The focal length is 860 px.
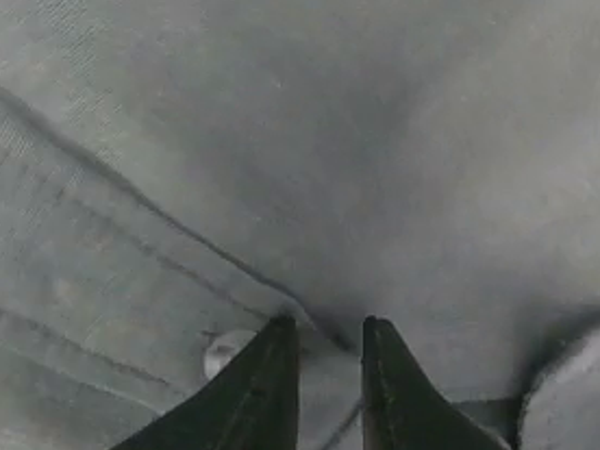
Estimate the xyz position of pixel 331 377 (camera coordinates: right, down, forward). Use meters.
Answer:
(0.007, 0.031, 0.174)

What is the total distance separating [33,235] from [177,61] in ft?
0.125

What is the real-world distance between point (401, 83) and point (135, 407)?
0.079m

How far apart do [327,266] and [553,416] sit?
7.2cm

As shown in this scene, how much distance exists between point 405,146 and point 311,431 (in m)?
0.065

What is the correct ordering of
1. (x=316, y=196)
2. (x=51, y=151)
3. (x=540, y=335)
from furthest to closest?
(x=540, y=335) → (x=316, y=196) → (x=51, y=151)

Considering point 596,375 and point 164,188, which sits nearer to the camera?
point 164,188

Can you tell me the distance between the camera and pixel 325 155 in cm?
14.7

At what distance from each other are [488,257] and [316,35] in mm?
63

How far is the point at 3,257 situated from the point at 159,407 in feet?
0.146

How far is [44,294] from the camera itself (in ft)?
0.481

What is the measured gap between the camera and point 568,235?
6.77 inches

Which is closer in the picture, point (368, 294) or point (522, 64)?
point (522, 64)

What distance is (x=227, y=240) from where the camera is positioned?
0.151 m

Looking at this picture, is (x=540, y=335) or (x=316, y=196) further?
(x=540, y=335)

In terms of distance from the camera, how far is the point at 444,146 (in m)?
0.153

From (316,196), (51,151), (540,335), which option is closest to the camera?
(51,151)

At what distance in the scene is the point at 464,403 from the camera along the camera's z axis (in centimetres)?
18.7

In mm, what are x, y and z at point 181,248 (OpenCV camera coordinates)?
(-20, 4, 149)

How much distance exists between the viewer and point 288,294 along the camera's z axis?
16.1 centimetres

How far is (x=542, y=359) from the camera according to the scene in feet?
0.619

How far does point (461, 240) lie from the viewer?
0.165 m

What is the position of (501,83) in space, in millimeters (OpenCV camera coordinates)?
(35, -25, 148)
